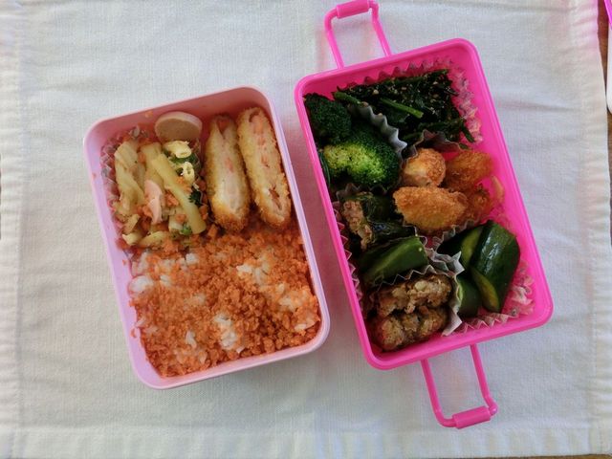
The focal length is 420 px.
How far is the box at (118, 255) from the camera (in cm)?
28.3
